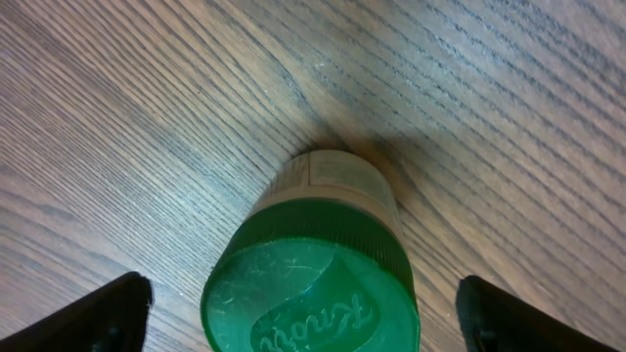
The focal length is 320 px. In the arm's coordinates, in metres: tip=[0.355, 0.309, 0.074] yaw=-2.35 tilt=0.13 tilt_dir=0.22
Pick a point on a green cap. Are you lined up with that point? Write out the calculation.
Green cap: at (309, 286)
Where the gripper would land: (309, 291)
Offset right in the picture ≈ 0.001 m
Offset up in the picture ≈ 0.010 m
Picture right, in the arm's axes = (cos(yaw), sin(yaw)) = (cos(-2.35), sin(-2.35)) = (-0.703, -0.711)
Picture up, in the arm's axes = (-sin(yaw), cos(yaw)) = (0.711, -0.703)
Move = offset right × picture right + offset up × picture up = 0.001 × (-0.703, -0.711) + 0.010 × (0.711, -0.703) = (0.006, -0.008) m
Goal = tip + move = (0.355, 0.309) + (0.006, -0.008) = (0.361, 0.301) m
Length of the move = √(0.006² + (-0.008)²) = 0.010 m
Lined up (within 0.02 m)? 0.010 < 0.02, so yes
